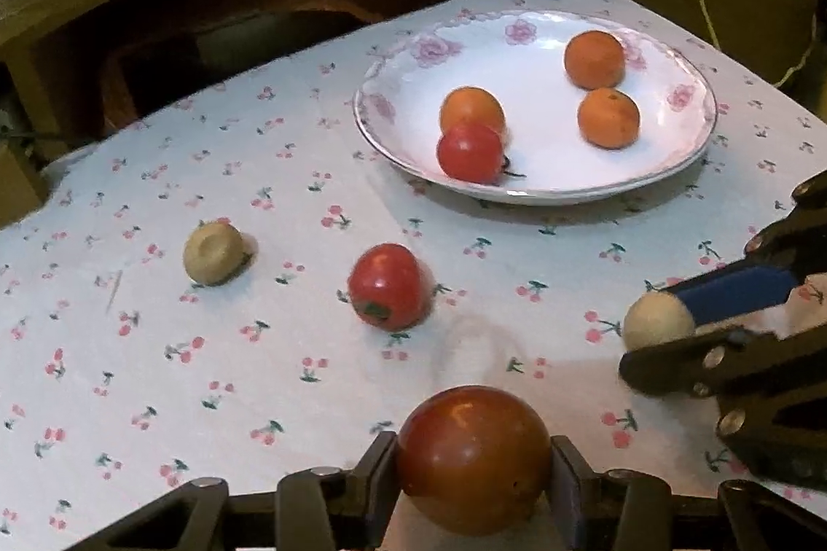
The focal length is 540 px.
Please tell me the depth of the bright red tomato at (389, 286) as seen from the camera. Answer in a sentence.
In camera coordinates, the bright red tomato at (389, 286) has a depth of 19.1 centimeters.

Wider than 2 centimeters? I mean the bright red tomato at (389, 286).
yes

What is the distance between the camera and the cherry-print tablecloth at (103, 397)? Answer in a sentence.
The distance from the camera to the cherry-print tablecloth at (103, 397) is 19.0 centimeters.

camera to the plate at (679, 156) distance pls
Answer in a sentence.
The distance between the lens and the plate at (679, 156) is 21.6 centimeters.

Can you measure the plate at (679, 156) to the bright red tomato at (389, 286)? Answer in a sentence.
The distance of the plate at (679, 156) from the bright red tomato at (389, 286) is about 13.5 centimeters.

